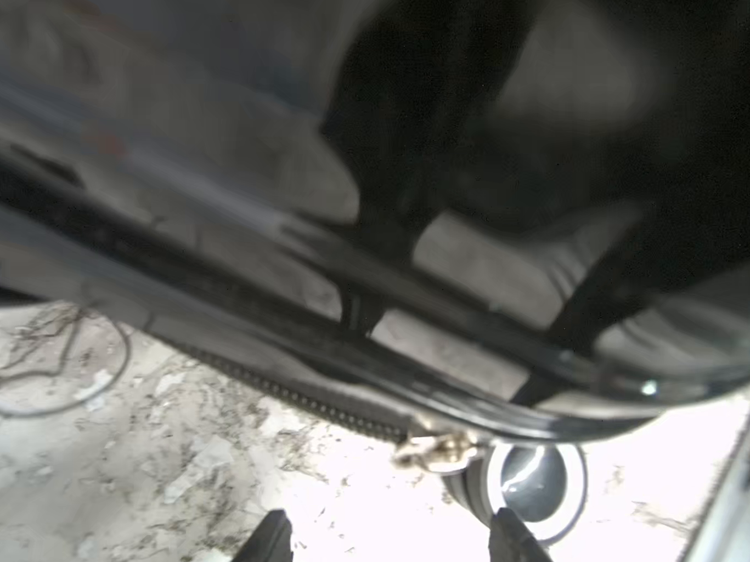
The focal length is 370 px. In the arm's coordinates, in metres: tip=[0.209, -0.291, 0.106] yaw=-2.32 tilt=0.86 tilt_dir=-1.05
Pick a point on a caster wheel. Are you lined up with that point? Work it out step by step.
Caster wheel: pixel (486, 487)
Where the gripper would land if lowered vertically: (319, 489)
Gap right in the image ≈ 0.071 m
Gap up in the image ≈ 0.002 m
Image right, in the arm's axes = (cos(yaw), sin(yaw)) = (cos(-2.32), sin(-2.32)) = (-0.681, -0.732)
Image up, in the arm's axes = (-sin(yaw), cos(yaw)) = (0.732, -0.681)
Move = gap right × image right + gap up × image up = 0.071 × (-0.681, -0.732) + 0.002 × (0.732, -0.681) = (-0.047, -0.053) m
New position = tip + move = (0.209, -0.291) + (-0.047, -0.053) = (0.162, -0.344) m
Distance to move = √((-0.047)² + (-0.053)²) = 0.071 m
Lined up (within 0.02 m)? 0.071 ≥ 0.02, so no
